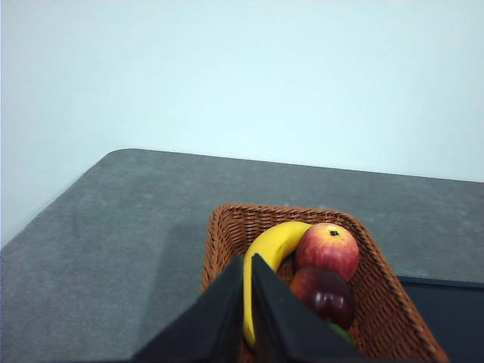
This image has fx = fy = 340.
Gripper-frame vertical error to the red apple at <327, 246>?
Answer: down by 121 millimetres
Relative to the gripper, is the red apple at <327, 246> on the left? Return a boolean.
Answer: false
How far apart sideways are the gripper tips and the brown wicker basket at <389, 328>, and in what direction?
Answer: right by 129 millimetres
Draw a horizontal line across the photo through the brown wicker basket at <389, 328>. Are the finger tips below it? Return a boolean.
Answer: false
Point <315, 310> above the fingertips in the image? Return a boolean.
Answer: false
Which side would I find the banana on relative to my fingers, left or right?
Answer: right
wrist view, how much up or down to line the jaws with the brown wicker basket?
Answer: down by 166 millimetres
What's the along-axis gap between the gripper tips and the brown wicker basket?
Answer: approx. 145 millimetres
